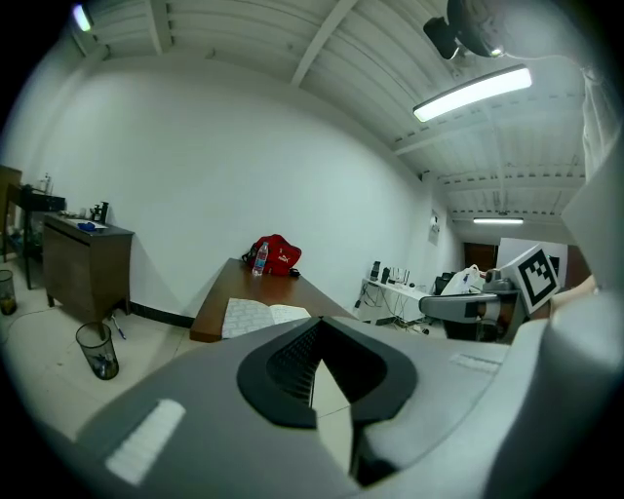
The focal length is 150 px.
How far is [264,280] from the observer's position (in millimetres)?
829

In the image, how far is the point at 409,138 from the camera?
5.267 ft

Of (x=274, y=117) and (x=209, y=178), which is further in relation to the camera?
(x=274, y=117)

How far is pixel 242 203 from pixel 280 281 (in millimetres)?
723

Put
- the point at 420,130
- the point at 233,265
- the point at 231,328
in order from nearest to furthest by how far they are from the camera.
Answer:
1. the point at 231,328
2. the point at 233,265
3. the point at 420,130

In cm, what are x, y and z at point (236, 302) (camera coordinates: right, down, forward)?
(-26.7, 18.4, 44.8)

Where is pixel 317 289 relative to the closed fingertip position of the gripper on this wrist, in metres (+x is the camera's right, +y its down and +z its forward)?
(0.005, 0.211, 0.803)

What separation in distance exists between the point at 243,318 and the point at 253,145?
1341 mm

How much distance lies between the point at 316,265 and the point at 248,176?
1.027m

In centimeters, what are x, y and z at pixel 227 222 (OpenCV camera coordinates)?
(-70.6, -20.7, 107.8)

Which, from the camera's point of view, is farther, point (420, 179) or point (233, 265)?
point (420, 179)

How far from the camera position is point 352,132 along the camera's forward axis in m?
1.501

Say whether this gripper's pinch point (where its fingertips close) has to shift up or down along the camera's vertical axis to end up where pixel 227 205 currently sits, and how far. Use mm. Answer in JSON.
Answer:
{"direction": "up", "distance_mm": 402}

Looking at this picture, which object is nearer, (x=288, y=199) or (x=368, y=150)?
(x=288, y=199)

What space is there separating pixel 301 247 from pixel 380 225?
1119 millimetres

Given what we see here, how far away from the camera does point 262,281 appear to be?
810 millimetres

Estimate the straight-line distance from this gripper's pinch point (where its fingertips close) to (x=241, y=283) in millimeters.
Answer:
682

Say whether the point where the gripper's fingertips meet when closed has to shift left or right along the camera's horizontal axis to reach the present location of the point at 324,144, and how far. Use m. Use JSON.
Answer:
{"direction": "right", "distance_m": 0.085}

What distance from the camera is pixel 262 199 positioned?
117.7cm

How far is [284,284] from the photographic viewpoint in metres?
0.871

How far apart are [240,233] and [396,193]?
2.091m

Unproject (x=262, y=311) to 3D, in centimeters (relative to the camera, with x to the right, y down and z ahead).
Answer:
(-17.4, 21.0, 45.2)

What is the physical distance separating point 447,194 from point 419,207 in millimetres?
1072

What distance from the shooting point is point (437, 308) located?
161 millimetres

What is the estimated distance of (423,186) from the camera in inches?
87.65

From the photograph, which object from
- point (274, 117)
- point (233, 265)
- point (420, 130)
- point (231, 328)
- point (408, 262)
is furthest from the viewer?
point (408, 262)

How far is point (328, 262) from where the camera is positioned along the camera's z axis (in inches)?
59.91
